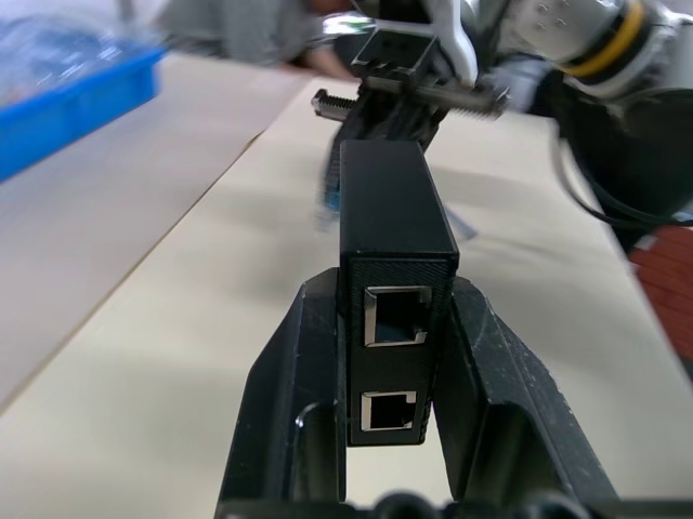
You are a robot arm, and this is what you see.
### The small black box seen at [391, 249] — depth?
about 69 millimeters

### Measured from the camera, is the surface at [590, 290] farther than the surface at [327, 283]? (yes/no)
yes

### In this picture, how far from the camera is the surface at [36, 114]?
about 378 millimeters

### How far from the small black box seen at [391, 249] is the surface at [590, 290]?
about 332 millimeters

### Can you tell how far the surface at [391, 269] is from the camera?
about 69 millimeters

